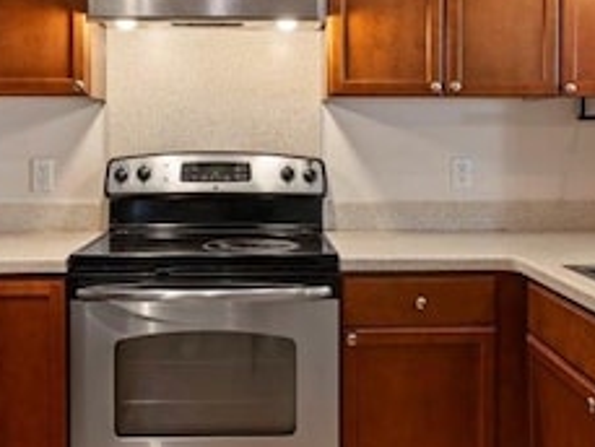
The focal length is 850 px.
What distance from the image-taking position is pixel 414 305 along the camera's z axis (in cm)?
252

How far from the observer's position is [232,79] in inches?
117

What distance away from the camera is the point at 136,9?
2.53m

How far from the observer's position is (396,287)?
2522mm

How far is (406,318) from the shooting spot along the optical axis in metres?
2.53

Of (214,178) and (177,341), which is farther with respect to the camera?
(214,178)

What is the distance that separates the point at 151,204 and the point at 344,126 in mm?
737

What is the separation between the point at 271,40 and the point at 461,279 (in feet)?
3.60

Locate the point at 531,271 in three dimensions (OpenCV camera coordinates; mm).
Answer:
(651, 129, 2385)

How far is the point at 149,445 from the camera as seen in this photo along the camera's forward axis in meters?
2.50

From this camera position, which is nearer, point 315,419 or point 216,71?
point 315,419

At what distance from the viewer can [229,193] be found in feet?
9.63

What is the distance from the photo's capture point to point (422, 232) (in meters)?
3.05

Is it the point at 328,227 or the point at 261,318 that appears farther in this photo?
the point at 328,227

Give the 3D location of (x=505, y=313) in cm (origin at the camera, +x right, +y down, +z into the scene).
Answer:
(61, 26, 252)

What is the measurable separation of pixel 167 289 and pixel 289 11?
91cm

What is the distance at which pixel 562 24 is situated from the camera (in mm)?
2726

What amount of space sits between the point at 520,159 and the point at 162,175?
129 centimetres

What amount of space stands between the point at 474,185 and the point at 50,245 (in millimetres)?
1485

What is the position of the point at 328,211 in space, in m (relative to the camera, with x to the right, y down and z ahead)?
(0.11, -0.05, 3.07)

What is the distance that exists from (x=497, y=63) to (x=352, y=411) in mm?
1197
